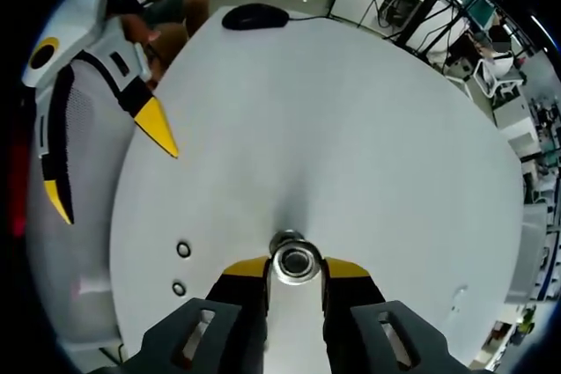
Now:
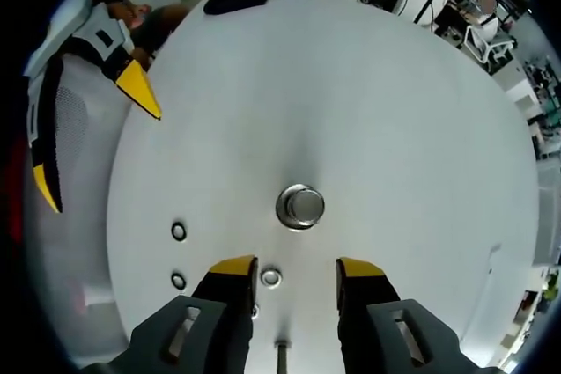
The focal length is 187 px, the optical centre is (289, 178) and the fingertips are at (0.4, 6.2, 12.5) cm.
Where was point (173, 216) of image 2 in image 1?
[178, 237]
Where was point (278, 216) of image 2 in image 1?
[270, 252]
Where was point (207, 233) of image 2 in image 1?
[208, 254]
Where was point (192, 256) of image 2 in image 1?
[194, 270]
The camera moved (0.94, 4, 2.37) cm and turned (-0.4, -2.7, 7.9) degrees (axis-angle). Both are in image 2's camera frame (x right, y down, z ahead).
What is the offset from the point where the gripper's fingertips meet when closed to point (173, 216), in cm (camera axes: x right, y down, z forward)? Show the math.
In image 1: (178, 237)
Lens distortion: too large to triangulate
Estimated depth ≈ 15.1 cm
Right of the camera ≈ -11.1 cm
Down from the camera ≈ 3.7 cm
From the fingertips = (right, down, depth) − fingertips = (-11.1, 3.7, 15.1) − (0.4, 6.2, 12.5) = (-11.5, -2.5, 2.6) cm
Between the fingers? no
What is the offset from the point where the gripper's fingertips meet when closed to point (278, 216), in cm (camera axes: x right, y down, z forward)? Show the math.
In image 1: (270, 252)
Lens distortion: too large to triangulate
Estimated depth ≈ 14.1 cm
Right of the camera = (x − centre x) × depth ÷ focal length = (278 − 289) × 14.1 ÷ 187 = -0.8 cm
Down from the camera = (y − centre y) × depth ÷ focal length = (216 − 178) × 14.1 ÷ 187 = 2.9 cm
From the fingertips = (right, down, depth) − fingertips = (-0.8, 2.9, 14.1) − (0.4, 6.2, 12.5) = (-1.2, -3.3, 1.6) cm
Between the fingers? no
